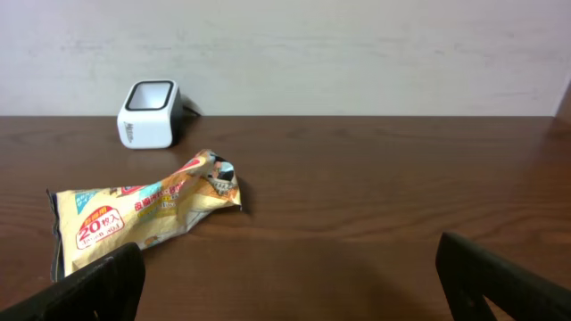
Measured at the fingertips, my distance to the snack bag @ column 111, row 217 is 9 inches.
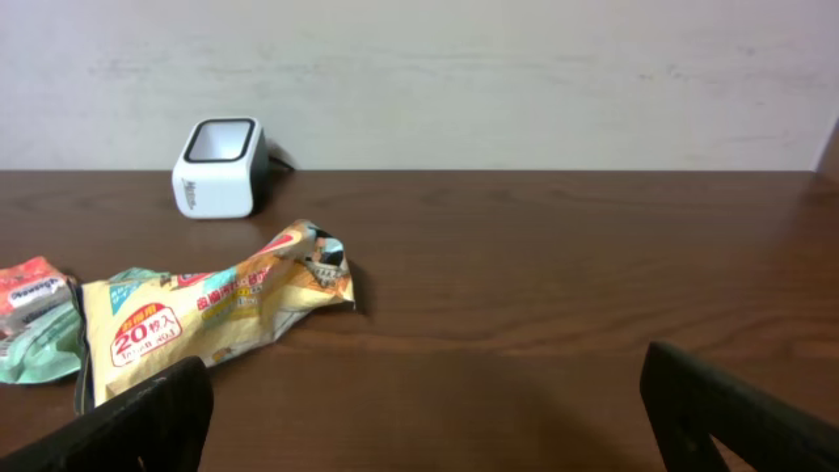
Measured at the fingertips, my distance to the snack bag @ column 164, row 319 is 9 inches.
